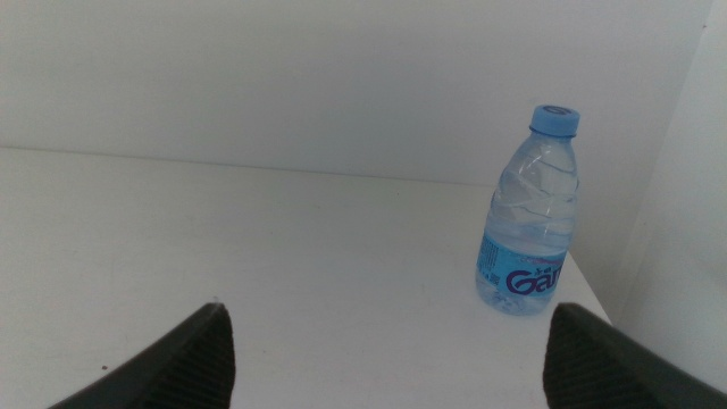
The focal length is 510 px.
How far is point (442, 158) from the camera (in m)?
0.62
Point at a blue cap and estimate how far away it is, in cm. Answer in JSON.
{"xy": [553, 123], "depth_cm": 34.2}
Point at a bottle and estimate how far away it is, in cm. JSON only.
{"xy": [531, 216], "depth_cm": 37.2}
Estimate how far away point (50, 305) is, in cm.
38.4
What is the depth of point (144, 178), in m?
0.59
